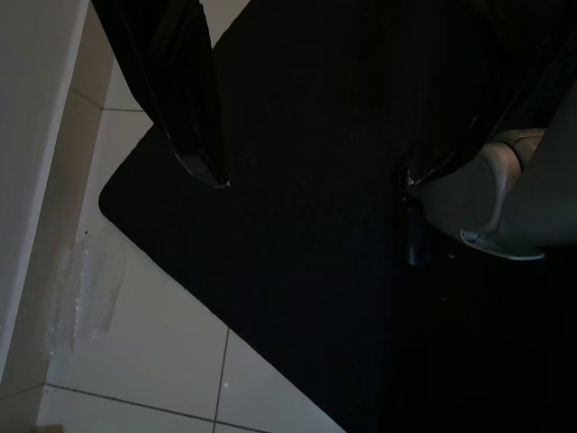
Could you estimate how far the black floor mat near (315, 297) is from the camera?
Answer:
About 608 millimetres.
need distance the surface at (297, 417) to the surface at (336, 339)
Answer:
Roughly 144 millimetres in a straight line.
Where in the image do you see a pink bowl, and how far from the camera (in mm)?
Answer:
No pink bowl in view, so I can't say.
